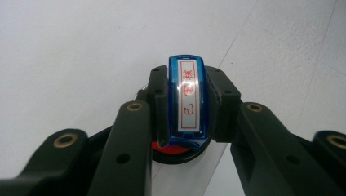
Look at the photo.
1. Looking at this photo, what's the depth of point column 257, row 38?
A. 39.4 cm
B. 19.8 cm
B
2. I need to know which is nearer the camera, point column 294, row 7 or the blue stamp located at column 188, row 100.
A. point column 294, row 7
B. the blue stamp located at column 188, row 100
B
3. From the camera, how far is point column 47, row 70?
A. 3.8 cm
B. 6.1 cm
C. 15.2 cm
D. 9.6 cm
C
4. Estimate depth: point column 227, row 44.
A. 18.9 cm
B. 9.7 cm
A
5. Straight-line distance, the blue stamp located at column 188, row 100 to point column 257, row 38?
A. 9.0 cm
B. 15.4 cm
B
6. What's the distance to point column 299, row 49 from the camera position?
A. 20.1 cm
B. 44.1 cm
A
